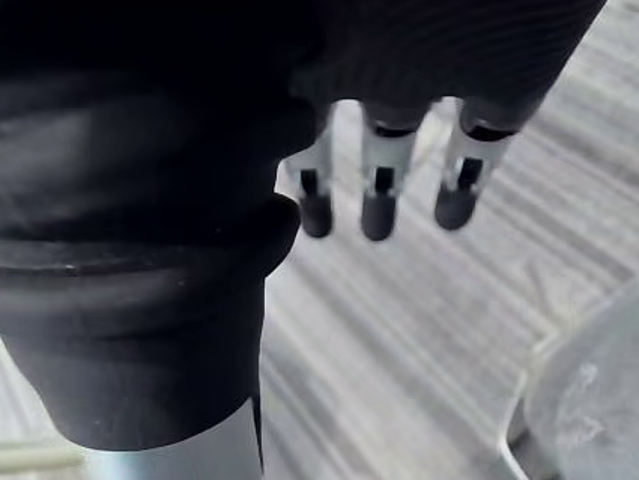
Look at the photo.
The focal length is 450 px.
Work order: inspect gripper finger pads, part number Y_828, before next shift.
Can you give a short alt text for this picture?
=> Black and grey robot parts with three dark-tipped fingers seen above a streaky grey surface.
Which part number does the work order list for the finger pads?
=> Y_828
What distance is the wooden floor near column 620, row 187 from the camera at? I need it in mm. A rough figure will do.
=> Looking through the camera, the wooden floor near column 620, row 187 is about 426 mm away.
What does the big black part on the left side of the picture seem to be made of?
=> It seems to be made of a smooth black material such as rubber or plastic.
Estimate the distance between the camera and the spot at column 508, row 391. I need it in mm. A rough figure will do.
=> The camera sees the spot at column 508, row 391 at a depth of 455 mm.
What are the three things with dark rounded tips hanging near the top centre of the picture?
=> They look like mechanical fingers, probably part of your own hand.
